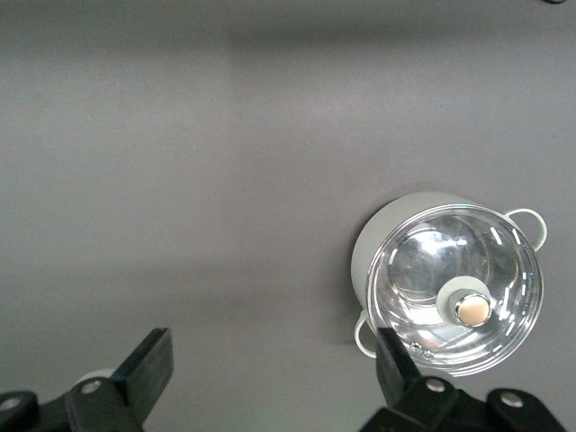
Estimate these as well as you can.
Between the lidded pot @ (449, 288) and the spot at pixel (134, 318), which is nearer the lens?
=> The lidded pot @ (449, 288)
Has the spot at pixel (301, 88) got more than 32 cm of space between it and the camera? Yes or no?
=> Yes
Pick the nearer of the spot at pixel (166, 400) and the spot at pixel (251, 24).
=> The spot at pixel (251, 24)
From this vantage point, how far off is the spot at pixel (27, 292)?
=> 61.4 cm
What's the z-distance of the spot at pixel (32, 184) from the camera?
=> 58.0 cm
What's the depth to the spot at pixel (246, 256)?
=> 60.2 cm
